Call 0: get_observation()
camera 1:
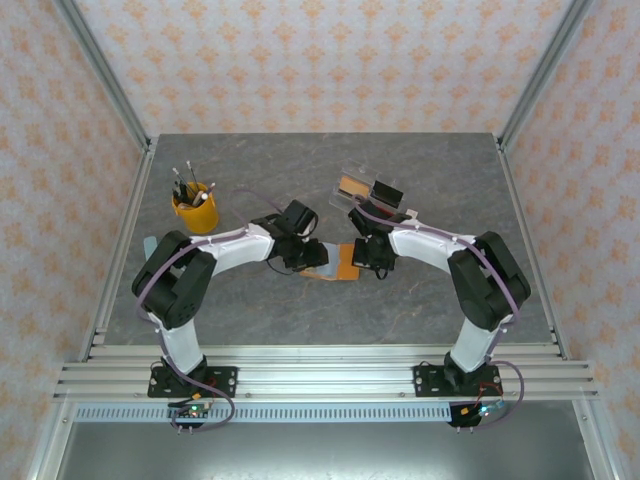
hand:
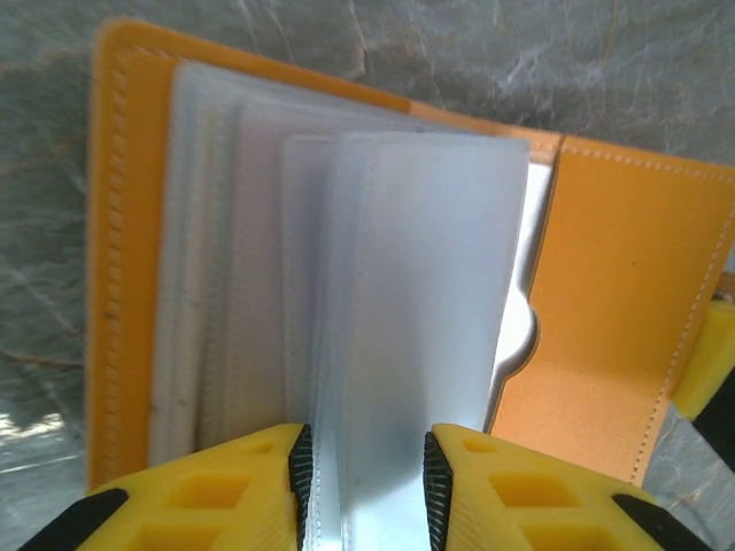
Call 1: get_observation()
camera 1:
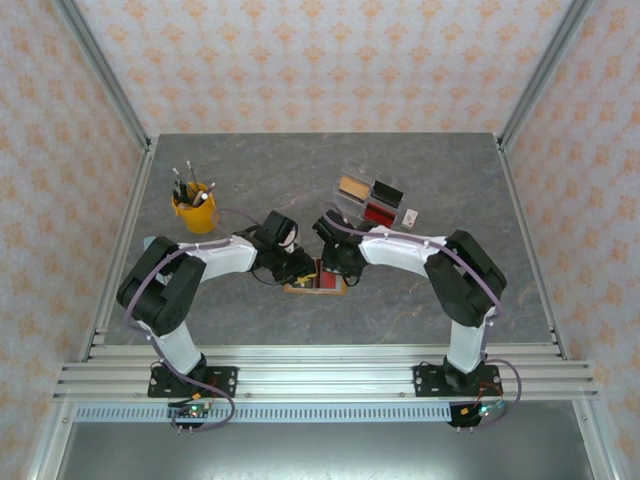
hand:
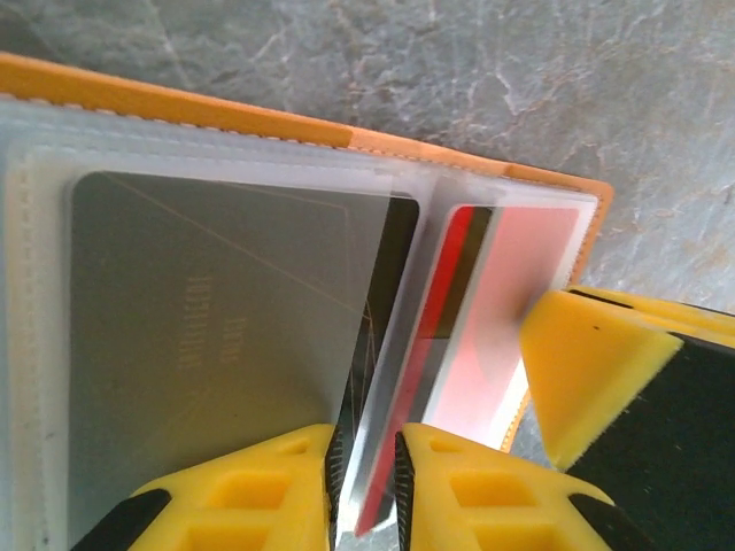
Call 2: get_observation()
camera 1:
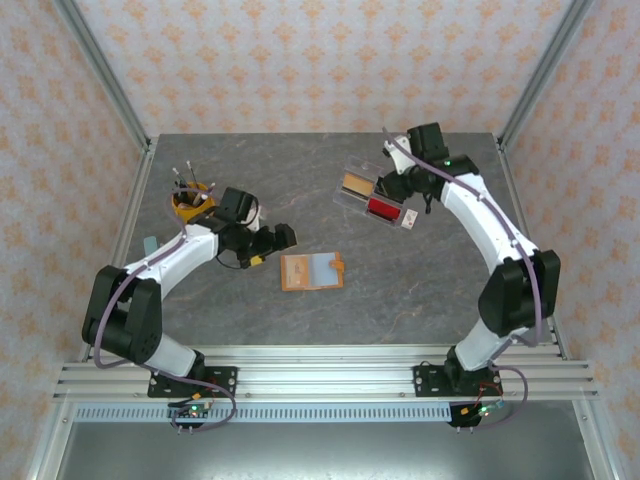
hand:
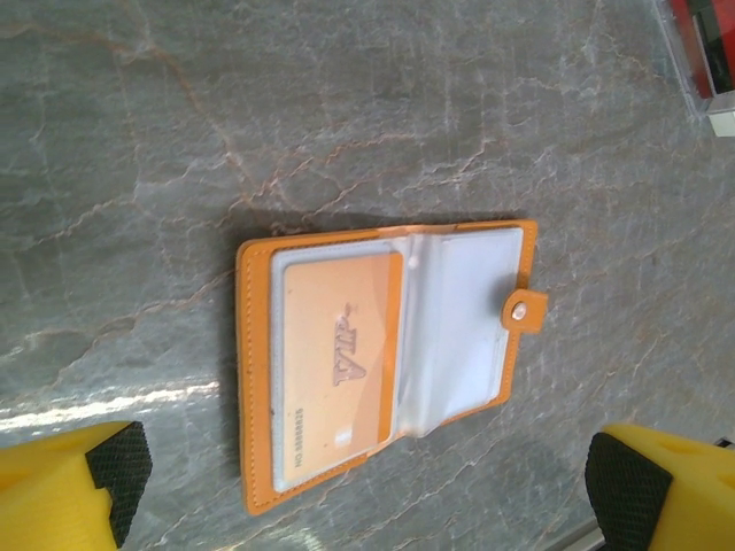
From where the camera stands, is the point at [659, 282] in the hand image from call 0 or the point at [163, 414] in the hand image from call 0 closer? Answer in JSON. {"value": "point at [163, 414] in the hand image from call 0"}
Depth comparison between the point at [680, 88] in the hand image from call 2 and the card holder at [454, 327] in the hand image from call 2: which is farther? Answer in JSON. {"value": "point at [680, 88] in the hand image from call 2"}
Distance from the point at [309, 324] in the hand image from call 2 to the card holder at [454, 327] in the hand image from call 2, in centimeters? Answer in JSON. {"value_cm": 7.8}
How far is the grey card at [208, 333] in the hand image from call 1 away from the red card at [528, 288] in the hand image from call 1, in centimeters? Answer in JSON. {"value_cm": 8.1}
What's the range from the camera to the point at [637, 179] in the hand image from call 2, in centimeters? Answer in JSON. {"value_cm": 28.9}
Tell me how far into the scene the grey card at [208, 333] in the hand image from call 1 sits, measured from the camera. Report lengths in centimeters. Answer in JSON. {"value_cm": 6.7}
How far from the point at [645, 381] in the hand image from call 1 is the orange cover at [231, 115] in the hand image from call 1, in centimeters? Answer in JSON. {"value_cm": 8.1}
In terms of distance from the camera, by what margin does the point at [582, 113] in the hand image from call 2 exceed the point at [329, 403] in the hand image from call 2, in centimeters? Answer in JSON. {"value_cm": 6.3}
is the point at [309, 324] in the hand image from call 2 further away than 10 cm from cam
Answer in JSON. {"value": true}
